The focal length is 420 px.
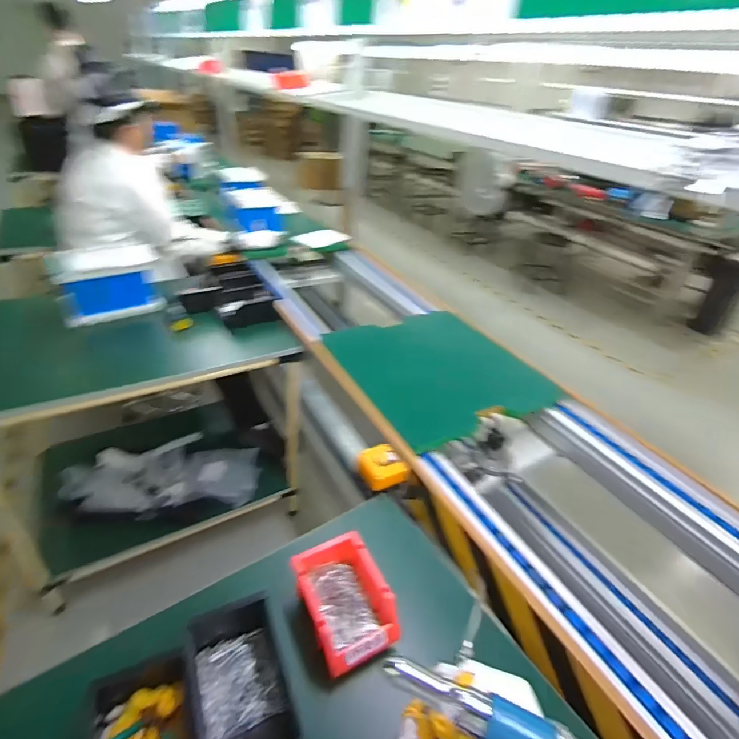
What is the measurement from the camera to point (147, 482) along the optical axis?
1.617 metres

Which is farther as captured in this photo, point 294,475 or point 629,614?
point 294,475

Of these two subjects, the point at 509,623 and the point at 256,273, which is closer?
the point at 509,623

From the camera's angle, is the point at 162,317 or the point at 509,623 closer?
the point at 509,623

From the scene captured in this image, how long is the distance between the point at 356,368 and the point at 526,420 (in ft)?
1.718

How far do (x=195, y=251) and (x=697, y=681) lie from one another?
1970mm

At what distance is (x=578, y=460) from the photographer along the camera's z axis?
1.113 m

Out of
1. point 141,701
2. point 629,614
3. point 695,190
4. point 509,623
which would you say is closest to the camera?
point 141,701

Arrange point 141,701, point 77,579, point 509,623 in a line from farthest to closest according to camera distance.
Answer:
1. point 77,579
2. point 509,623
3. point 141,701

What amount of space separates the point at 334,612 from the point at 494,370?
36.19 inches

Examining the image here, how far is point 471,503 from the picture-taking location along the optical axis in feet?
2.793

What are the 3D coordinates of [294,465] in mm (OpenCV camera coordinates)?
(-287, 368, 1636)

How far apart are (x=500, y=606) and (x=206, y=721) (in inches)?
18.52

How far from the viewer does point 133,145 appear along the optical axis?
1.601 metres

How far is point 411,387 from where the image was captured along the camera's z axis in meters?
1.364

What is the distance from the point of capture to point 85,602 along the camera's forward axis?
153.0 cm

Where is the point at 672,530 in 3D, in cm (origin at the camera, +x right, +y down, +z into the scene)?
(67.3, 35.8, 94.3)

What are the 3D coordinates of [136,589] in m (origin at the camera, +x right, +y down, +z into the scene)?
(-0.873, 0.826, 1.594)

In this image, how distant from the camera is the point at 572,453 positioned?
1121 mm

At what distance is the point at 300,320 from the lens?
131.8 centimetres

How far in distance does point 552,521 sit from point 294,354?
97.1cm

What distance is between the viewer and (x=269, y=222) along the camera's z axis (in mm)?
1950

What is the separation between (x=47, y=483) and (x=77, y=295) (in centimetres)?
77.4
